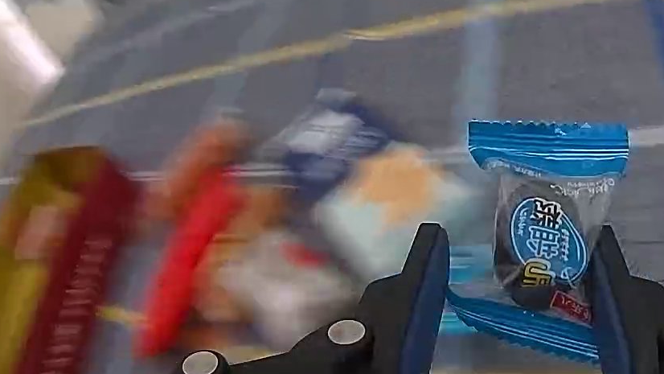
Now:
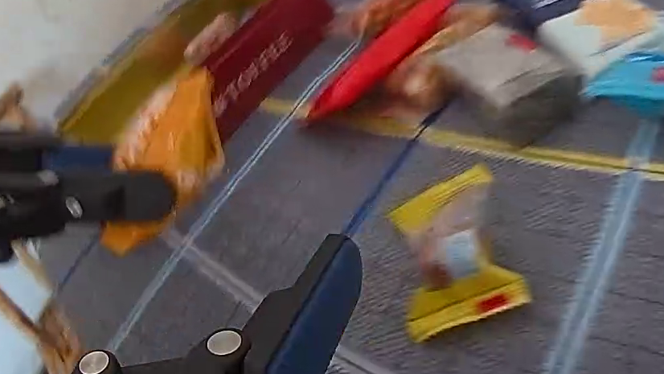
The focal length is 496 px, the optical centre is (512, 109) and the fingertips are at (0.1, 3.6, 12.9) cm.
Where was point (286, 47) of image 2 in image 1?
[102, 248]
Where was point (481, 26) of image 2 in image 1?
[267, 216]
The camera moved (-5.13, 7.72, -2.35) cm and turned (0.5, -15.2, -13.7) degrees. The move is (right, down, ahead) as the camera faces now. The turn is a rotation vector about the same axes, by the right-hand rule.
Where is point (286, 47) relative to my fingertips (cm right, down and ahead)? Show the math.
Match in image 1: (102, 248)
Lens distortion: too large to triangulate
Estimated depth ≈ 32.1 cm
Right of the camera ≈ -15.9 cm
Down from the camera ≈ -4.4 cm
Offset = (right, down, depth) - fingertips = (-15.9, -4.4, 32.1) - (0.1, 3.6, 12.9) = (-16.0, -8.0, 19.2) cm
Between the fingers? no
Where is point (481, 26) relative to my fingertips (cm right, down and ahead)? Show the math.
Match in image 1: (267, 216)
Lens distortion: large, but it mostly cancels out here
Corrected for the turn = (267, 216) rotated by (-0.5, 15.2, 13.7) degrees = (397, 170)
Parallax in y = 170 - 26 = 144 px
Pixels from centre = 170 - 109 = 61 px
Depth = (focal length × move down - pixels from centre × move ahead) / parallax = (496 × 7.72 - 61 × (-2.35)) / 144 = (3829.12 - (-143.35)) / 144 = 3972.47 / 144 = 27.6 cm
Right of the camera = (x - centre x) × depth / focal length = (481 - 512) × 27.6 / 496 = -1.7 cm
Down from the camera = (y - centre y) × depth / focal length = (26 - 109) × 27.6 / 496 = -4.6 cm
Offset = (right, down, depth) - fingertips = (-1.7, -4.6, 27.6) - (0.1, 3.6, 12.9) = (-1.8, -8.2, 14.7) cm
Between the fingers? no
